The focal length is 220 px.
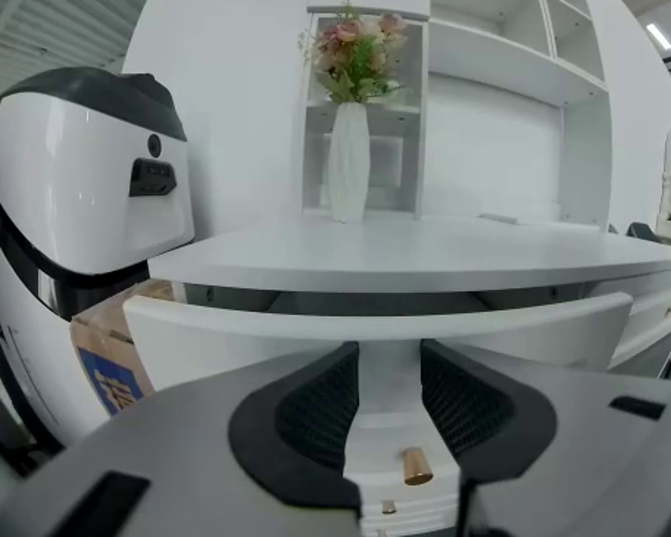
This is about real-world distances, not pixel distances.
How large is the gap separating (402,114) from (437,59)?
32.1cm

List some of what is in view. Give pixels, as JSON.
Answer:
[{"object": "small brass knob", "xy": [415, 464]}]

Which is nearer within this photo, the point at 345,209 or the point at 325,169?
the point at 345,209

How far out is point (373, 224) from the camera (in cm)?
35.8

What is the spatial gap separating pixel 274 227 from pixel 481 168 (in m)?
0.719

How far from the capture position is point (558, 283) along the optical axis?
0.410ft

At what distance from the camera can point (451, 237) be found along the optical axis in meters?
0.251

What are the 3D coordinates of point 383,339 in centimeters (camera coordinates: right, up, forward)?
(2.4, -3.7, 11.4)

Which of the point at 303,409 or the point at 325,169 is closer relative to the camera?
the point at 303,409

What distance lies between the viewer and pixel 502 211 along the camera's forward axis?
2.110 ft

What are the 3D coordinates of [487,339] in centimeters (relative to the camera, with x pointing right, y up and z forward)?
(8.3, -4.3, 10.5)

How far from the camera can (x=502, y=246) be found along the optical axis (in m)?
0.201

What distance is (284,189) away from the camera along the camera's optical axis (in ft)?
2.381

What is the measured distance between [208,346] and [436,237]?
248 millimetres

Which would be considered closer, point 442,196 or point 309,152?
point 309,152

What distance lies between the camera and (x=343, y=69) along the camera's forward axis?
269 mm

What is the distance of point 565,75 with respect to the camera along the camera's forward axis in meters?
0.283

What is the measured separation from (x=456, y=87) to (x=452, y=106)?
0.079m
